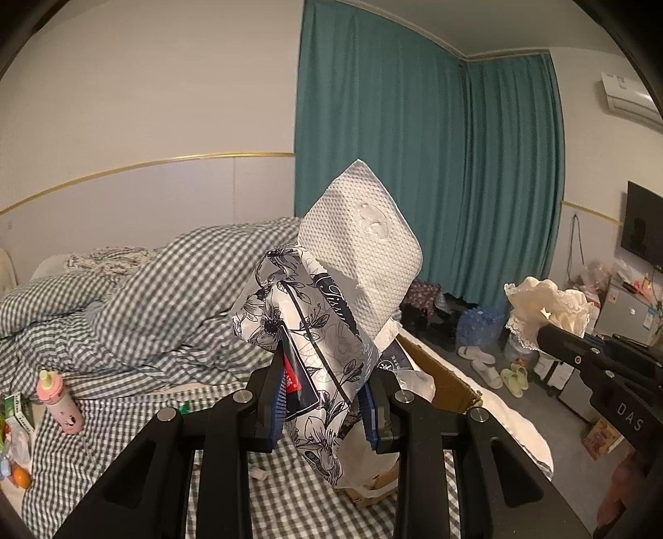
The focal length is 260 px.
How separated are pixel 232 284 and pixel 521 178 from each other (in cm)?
211.4

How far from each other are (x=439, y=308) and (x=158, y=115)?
7.704 ft

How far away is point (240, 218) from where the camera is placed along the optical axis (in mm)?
1261

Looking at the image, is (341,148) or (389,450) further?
(341,148)

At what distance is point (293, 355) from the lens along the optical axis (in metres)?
0.093

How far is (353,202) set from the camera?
3.55 inches

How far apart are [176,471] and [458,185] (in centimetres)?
236.1

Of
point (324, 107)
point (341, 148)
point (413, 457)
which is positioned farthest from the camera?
point (341, 148)

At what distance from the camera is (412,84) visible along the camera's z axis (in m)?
1.351

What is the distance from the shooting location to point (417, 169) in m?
1.662

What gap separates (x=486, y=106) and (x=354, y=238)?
245.8 centimetres

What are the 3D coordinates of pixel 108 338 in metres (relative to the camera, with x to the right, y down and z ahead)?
(-0.453, 0.116, 0.393)

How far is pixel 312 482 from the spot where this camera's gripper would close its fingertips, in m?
0.353

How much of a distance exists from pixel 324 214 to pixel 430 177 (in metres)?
2.003

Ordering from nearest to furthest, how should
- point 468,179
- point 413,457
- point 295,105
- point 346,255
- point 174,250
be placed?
point 413,457 → point 346,255 → point 174,250 → point 295,105 → point 468,179

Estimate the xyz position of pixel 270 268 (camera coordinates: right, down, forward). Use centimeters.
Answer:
(-2.1, -0.6, 10.3)

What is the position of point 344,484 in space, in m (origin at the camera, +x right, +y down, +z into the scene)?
(0.010, 0.088, 0.087)

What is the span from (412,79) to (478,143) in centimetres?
81.0

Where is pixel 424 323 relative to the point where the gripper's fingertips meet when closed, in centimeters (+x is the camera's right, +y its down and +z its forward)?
(74.6, 24.8, 161.3)

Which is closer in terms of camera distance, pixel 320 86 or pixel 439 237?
pixel 320 86

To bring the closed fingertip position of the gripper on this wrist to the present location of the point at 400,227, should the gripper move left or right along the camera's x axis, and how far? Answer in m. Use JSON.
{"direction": "right", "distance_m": 0.029}

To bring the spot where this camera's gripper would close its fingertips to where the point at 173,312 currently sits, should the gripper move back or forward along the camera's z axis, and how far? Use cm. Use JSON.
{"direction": "forward", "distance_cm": 32.8}

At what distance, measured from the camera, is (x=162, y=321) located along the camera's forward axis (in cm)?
45.5

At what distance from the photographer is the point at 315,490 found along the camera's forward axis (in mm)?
315

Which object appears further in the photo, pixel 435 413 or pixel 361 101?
pixel 361 101

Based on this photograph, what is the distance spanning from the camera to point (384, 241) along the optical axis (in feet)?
0.288

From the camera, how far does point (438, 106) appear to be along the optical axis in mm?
1498
